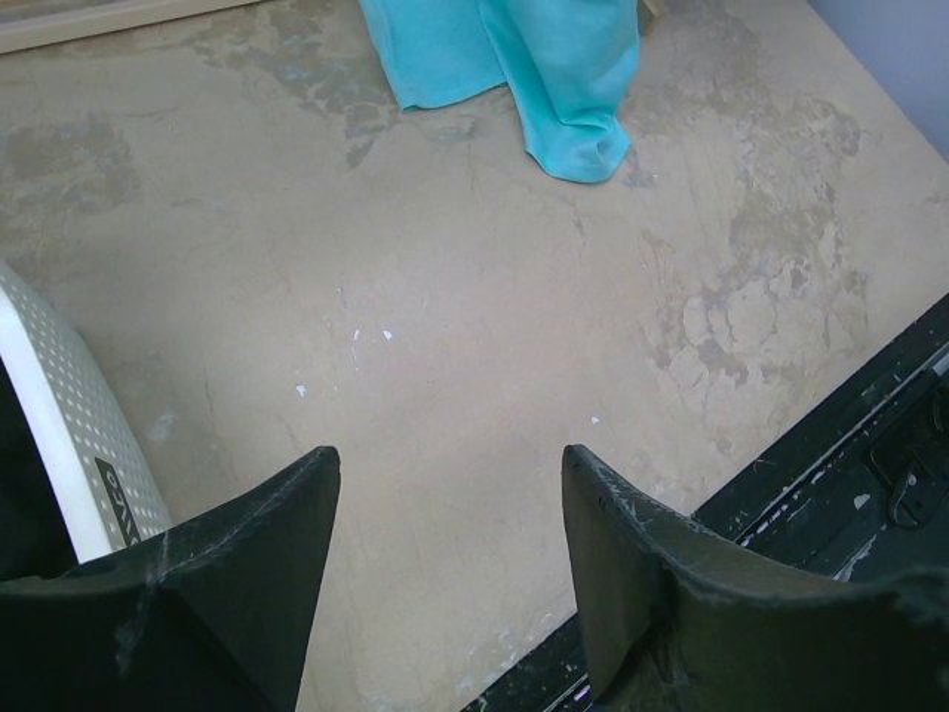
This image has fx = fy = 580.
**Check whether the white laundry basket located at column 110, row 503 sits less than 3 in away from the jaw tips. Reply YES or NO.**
NO

